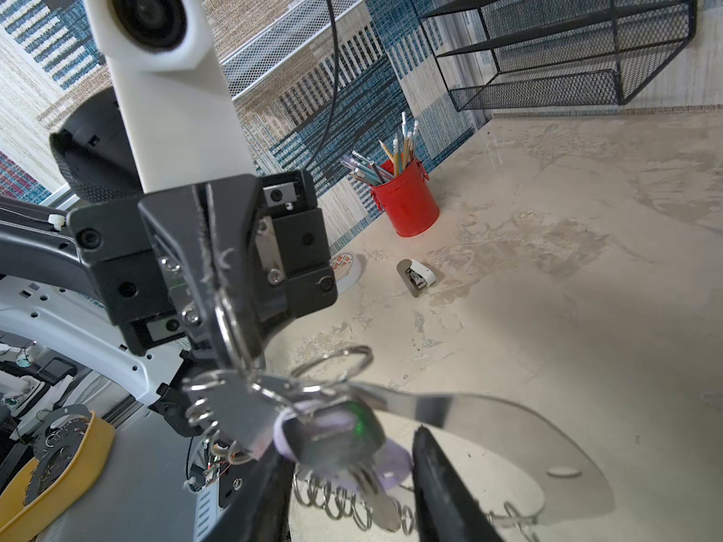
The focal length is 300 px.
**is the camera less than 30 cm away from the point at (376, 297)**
No.

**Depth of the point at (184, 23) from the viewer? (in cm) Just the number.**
11.0

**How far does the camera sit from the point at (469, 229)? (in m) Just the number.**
0.509

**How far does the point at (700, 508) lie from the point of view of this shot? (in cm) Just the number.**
20.4

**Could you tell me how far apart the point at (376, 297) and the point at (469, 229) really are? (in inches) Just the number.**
7.3

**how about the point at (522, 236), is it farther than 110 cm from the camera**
No.

